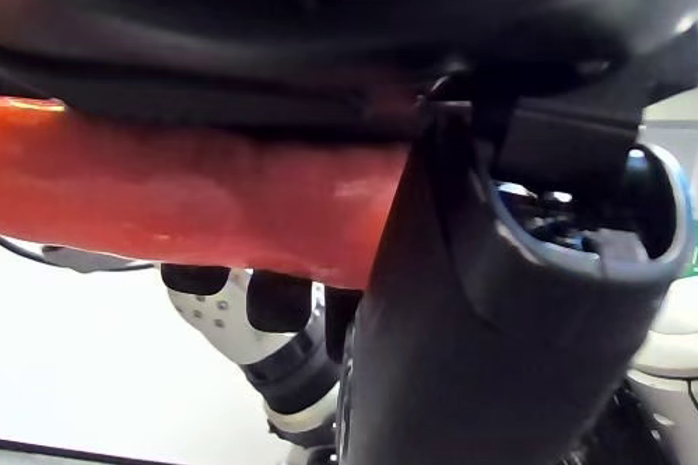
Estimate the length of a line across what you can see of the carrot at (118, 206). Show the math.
Actual size ≈ 2.9 cm
Edges: (113, 252), (129, 127)
Size in the image = √((129 − 113)² + (252 − 127)²) = 126 px
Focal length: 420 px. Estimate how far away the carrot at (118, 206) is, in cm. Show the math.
Distance = focal length × actual size / size in the image = 420 × 2.9 / 126 = 9.7 cm
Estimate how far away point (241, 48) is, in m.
0.047
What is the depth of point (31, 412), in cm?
187.2
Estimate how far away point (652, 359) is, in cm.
19.4
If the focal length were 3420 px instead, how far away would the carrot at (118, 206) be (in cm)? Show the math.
Distance = focal length × actual size / size in the image = 3420 × 2.9 / 126 = 78.7 cm
